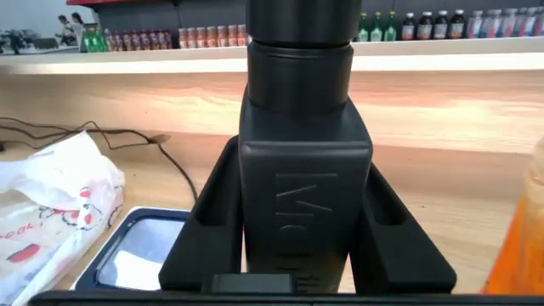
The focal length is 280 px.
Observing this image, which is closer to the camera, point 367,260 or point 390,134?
point 367,260

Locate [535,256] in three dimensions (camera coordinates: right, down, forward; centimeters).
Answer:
(14.5, 5.5, 14.8)

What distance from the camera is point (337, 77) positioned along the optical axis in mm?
77

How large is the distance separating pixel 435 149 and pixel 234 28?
1755 mm

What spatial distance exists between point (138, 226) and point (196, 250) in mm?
234

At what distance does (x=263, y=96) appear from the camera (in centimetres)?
8.2

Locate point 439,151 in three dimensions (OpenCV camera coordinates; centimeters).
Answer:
(28.8, -0.5, 46.2)

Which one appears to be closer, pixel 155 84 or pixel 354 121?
pixel 354 121

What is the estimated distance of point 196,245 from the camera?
0.073 metres

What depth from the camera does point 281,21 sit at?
6.8 centimetres

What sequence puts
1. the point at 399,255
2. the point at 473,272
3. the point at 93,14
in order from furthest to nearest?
the point at 93,14
the point at 473,272
the point at 399,255

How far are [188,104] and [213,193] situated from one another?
1.742 ft

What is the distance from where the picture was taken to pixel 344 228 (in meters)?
0.085

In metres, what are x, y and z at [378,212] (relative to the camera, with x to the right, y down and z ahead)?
(0.035, 0.019, 0.089)

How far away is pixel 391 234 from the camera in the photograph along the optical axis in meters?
0.076

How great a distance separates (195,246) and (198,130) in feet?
1.837

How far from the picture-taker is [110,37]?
81.17 inches

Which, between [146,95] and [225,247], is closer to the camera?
[225,247]

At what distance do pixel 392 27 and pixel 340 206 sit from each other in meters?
1.918

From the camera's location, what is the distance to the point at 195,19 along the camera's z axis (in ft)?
6.819

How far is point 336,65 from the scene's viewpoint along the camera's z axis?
7.5 cm

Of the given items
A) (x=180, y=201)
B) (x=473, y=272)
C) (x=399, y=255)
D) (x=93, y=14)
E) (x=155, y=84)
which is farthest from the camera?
(x=93, y=14)
